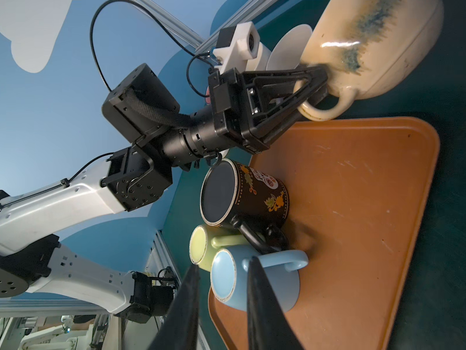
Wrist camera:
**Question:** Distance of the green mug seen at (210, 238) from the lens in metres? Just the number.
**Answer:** 0.314

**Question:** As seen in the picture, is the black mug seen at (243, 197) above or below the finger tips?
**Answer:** above

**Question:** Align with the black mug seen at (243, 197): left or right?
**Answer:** right

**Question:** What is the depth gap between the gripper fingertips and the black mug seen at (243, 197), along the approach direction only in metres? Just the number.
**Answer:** 0.167

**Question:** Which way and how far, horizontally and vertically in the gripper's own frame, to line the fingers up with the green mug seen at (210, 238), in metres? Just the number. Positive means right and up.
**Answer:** (-0.005, -0.152)

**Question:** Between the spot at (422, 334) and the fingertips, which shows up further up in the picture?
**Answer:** the fingertips

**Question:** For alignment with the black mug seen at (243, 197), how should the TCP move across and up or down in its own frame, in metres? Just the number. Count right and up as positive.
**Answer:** (0.043, -0.076)

